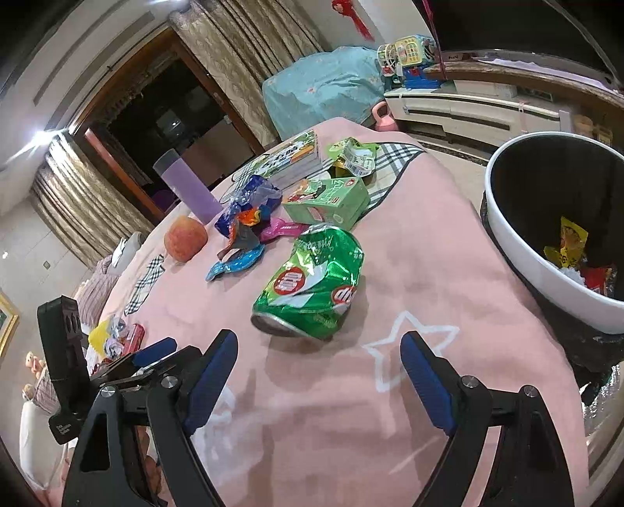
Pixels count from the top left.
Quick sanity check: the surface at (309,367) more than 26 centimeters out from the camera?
Nope
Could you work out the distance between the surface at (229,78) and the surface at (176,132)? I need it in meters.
Straight line: 1.734 meters.
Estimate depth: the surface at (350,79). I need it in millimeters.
Somewhere near 1227 millimeters.
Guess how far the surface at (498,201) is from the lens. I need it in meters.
I'd say 0.137 meters.
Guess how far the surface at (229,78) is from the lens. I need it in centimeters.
Roughly 163.4 centimeters.
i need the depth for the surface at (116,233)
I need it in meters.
Somewhere near 1.976 meters.
